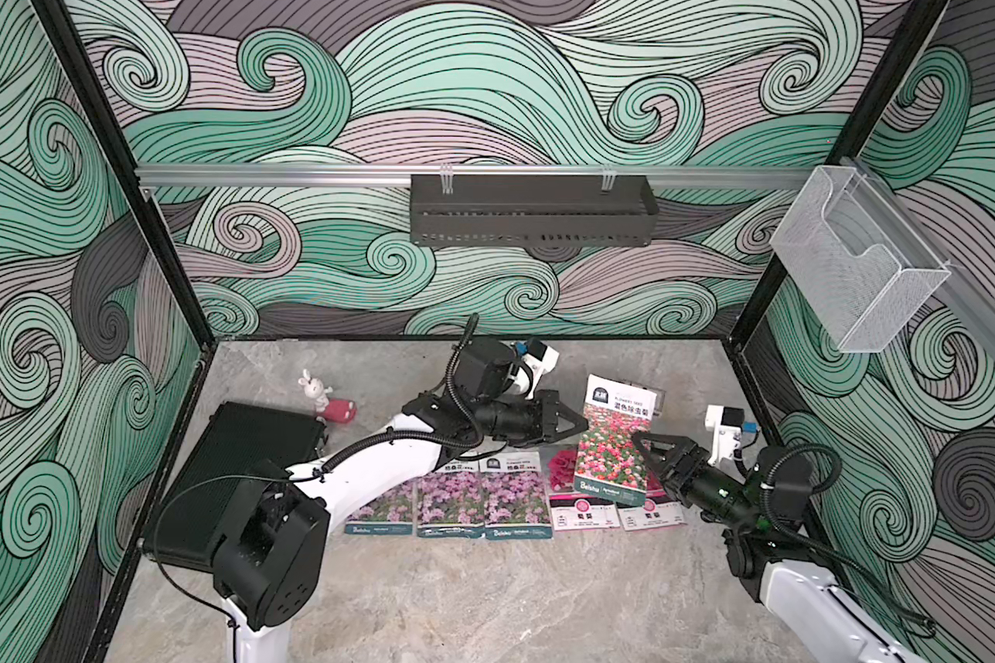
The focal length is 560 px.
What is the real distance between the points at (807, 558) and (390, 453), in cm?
47.3
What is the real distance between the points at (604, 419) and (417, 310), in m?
0.548
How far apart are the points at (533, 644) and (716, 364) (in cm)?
71.7
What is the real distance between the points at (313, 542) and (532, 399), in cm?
37.3
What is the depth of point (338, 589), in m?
0.881
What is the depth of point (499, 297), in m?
1.206
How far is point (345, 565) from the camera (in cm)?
90.8
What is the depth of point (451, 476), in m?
1.006
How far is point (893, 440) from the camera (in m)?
0.860
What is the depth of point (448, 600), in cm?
87.2
